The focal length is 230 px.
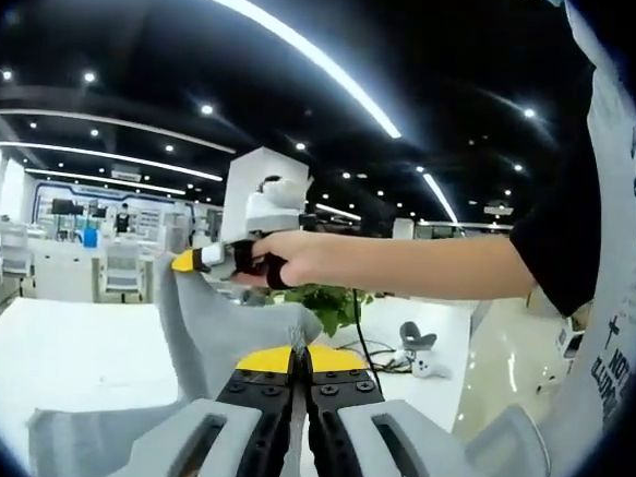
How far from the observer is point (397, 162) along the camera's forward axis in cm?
400.1

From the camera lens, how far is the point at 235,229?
3.663 metres

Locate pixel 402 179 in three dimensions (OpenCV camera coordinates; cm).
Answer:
(180.3, -126.0, 462.6)

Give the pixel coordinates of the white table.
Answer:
(67,353)

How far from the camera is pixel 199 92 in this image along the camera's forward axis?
234.9cm

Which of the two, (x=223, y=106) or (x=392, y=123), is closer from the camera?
(x=392, y=123)

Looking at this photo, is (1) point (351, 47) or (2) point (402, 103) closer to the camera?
(1) point (351, 47)

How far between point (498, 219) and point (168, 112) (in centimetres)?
761.5

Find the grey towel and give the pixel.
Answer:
[214,325]

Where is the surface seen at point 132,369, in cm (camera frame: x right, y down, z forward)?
(-46.4, 33.1, 36.9)

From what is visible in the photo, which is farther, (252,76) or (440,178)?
(440,178)

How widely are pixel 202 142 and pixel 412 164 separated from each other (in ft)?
12.720

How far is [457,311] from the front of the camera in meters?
1.375

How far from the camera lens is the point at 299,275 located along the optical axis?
24.2 cm

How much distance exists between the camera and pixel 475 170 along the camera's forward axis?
3.717 meters

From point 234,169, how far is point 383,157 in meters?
2.804

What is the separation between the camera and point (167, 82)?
200.5 centimetres

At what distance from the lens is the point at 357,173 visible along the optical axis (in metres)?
4.569

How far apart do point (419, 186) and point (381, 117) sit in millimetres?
2969
